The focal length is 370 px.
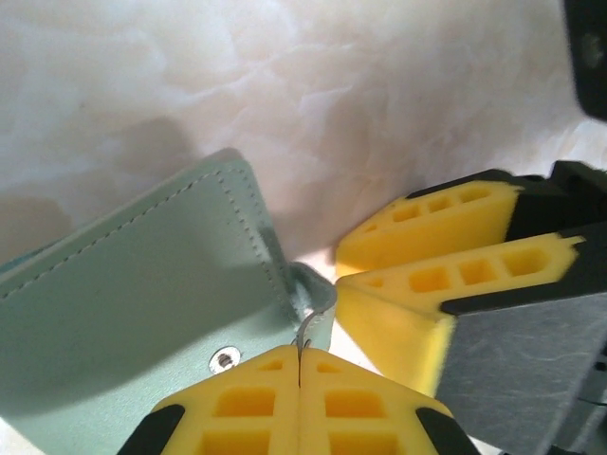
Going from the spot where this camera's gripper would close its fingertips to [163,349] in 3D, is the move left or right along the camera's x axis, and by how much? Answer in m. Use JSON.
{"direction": "left", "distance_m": 0.034}

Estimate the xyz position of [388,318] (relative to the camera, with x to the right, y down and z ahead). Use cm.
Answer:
(2.4, 2.3, 9.9)

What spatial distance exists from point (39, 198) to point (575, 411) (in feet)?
0.474

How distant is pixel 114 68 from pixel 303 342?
79mm

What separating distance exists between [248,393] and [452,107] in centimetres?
13.8

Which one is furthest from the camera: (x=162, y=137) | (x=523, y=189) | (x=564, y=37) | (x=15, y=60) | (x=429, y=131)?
(x=564, y=37)

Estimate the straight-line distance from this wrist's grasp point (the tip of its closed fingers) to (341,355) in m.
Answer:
0.075

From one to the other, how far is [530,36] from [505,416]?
16.3 cm

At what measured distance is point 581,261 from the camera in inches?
3.36

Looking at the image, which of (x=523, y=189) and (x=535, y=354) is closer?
(x=535, y=354)

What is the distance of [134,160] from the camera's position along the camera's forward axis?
3.68 inches

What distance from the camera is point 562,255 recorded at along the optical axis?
0.292ft

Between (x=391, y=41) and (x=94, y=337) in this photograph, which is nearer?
(x=94, y=337)

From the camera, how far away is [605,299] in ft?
0.249

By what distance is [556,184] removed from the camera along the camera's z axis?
5.05 inches

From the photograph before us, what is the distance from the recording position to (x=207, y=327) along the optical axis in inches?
3.87

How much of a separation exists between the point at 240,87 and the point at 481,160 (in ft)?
0.414

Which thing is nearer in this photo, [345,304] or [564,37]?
[345,304]

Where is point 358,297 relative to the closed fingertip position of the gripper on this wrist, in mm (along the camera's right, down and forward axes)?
(17, -15, 13)

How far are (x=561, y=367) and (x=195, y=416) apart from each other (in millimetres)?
82

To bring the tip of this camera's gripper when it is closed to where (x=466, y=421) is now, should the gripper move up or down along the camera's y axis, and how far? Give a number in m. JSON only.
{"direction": "down", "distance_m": 0.017}

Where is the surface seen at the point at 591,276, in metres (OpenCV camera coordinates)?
(0.064, 0.010, 0.080)

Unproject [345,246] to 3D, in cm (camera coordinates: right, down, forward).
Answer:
(1.7, 0.6, 13.5)

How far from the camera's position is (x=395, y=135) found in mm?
140

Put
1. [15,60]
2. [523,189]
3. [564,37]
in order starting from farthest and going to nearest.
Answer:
[564,37] → [523,189] → [15,60]

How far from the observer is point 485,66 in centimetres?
15.7

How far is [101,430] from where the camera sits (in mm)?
92
